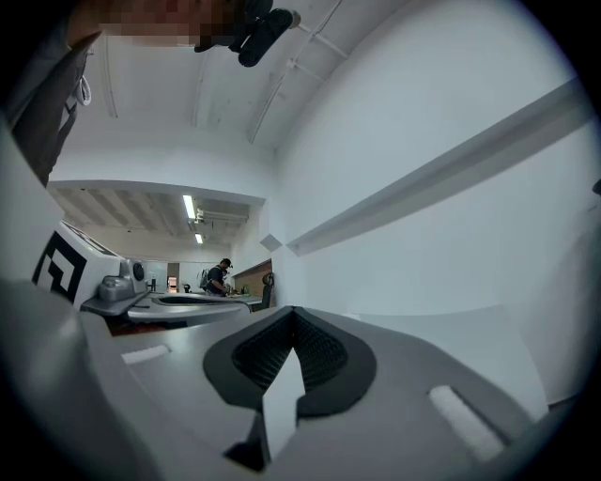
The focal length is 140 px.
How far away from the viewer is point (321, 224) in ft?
3.88

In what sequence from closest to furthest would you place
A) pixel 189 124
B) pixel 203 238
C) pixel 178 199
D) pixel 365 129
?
pixel 365 129
pixel 189 124
pixel 178 199
pixel 203 238

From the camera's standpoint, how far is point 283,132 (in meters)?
1.88

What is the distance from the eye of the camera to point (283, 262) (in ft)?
5.48

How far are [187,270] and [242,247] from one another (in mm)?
2998

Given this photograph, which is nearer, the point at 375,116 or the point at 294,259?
the point at 375,116

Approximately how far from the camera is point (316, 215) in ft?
4.01

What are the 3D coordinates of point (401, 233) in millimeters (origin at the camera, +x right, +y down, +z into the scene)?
(628, -29, 763)

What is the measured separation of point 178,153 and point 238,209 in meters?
2.59

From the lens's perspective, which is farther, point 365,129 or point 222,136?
point 222,136

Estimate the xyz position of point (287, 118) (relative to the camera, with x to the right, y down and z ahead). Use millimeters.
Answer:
(-164, -1684, 1648)

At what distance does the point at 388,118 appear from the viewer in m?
0.64

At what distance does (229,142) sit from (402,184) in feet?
7.50

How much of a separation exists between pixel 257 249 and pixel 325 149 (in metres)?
2.31

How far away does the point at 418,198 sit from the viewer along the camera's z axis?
0.67 metres

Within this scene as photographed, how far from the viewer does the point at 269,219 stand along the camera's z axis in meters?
1.72

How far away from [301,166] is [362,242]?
41.68 inches

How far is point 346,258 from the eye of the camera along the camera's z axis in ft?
3.69

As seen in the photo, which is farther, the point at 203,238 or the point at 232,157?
the point at 203,238

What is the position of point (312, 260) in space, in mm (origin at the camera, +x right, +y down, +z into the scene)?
(138, 244, 1515)

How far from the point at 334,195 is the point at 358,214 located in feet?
0.76

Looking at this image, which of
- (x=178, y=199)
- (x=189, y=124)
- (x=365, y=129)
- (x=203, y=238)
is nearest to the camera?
(x=365, y=129)

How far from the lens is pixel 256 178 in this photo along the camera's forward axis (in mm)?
1888
